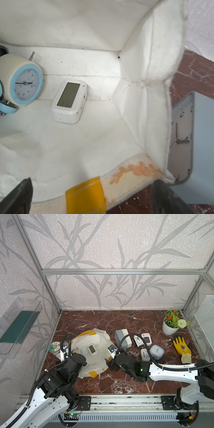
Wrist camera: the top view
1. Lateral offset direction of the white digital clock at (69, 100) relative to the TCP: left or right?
left
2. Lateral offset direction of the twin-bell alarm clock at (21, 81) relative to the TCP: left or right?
left
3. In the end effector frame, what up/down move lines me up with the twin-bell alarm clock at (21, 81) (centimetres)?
up by 0.8cm
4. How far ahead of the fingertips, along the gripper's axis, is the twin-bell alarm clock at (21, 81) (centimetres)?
17.9cm
